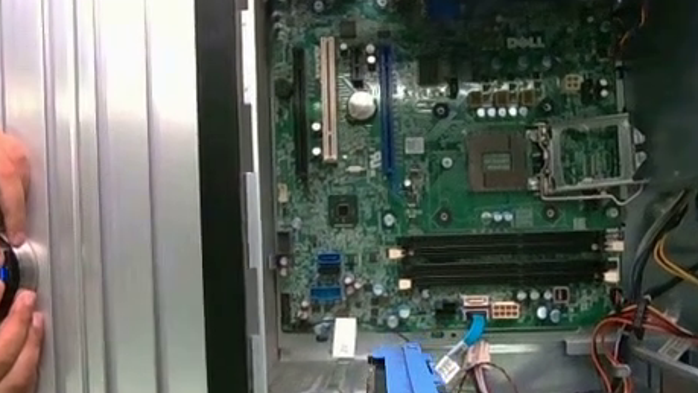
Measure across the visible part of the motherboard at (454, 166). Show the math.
Actual size: about 21.2 cm
Edge pixels: (451, 22), (458, 322)
Size in pixels = sqrt((458 - 451)^2 + (322 - 22)^2) = 300 px
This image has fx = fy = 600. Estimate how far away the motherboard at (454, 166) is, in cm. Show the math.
Distance = focal length * actual size / size in pixels = 600 * 21.2 / 300 = 42.4 cm
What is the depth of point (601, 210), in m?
0.422
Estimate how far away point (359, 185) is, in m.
0.427
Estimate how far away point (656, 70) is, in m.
0.376
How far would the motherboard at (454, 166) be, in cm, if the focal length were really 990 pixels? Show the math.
Distance = focal length * actual size / size in pixels = 990 * 21.2 / 300 = 70.0 cm
